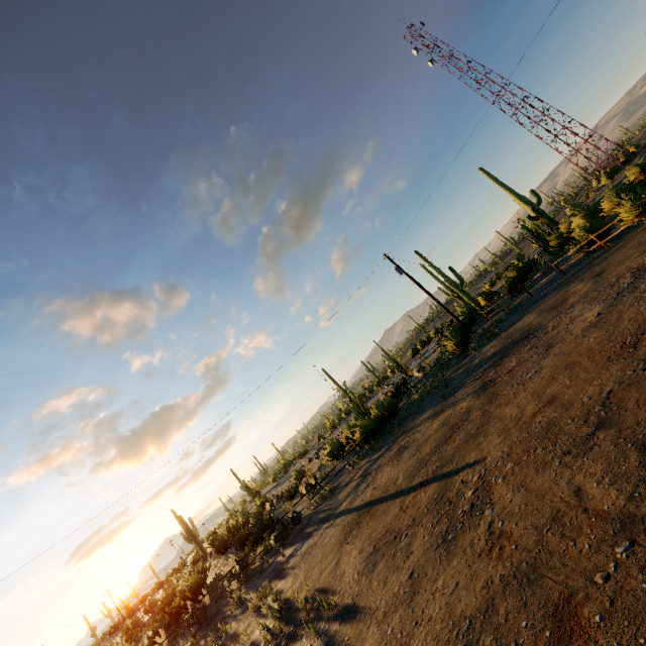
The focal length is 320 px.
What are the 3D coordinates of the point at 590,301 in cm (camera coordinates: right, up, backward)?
(828, 67, -998)

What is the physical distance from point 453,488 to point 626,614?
4.43 m

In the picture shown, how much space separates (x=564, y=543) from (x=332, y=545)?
8.23 m

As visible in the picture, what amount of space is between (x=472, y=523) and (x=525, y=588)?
187 cm

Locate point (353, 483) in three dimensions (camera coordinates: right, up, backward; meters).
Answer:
(1.41, -7.36, -14.77)

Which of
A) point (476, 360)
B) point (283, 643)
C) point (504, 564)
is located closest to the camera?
point (504, 564)

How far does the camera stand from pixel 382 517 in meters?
8.92

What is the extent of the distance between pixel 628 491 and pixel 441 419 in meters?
8.98

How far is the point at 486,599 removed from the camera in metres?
3.91

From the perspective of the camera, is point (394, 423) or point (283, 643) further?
point (394, 423)

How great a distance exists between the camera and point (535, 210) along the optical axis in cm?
2536

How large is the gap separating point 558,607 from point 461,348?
736 inches

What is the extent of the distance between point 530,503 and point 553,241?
84.4 ft

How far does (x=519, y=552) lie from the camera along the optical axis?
4098mm

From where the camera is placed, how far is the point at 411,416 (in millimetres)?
17359

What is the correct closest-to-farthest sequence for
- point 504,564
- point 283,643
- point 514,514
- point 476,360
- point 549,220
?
point 504,564
point 514,514
point 283,643
point 476,360
point 549,220

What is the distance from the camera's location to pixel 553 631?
3035 mm

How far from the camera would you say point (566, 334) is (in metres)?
9.13

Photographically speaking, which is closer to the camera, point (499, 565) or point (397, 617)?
point (499, 565)

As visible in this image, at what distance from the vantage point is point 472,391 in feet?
39.9

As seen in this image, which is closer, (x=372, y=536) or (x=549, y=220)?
(x=372, y=536)

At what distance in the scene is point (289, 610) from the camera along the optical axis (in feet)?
28.0

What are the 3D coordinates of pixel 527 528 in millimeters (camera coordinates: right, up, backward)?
(2734, -2747, -4320)
